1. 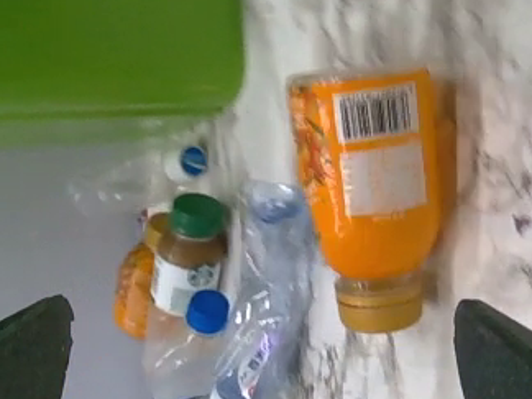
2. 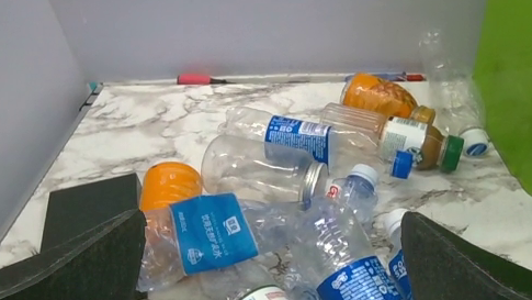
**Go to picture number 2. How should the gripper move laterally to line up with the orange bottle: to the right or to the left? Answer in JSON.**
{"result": "right"}

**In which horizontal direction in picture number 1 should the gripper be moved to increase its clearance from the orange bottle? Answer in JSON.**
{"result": "left"}

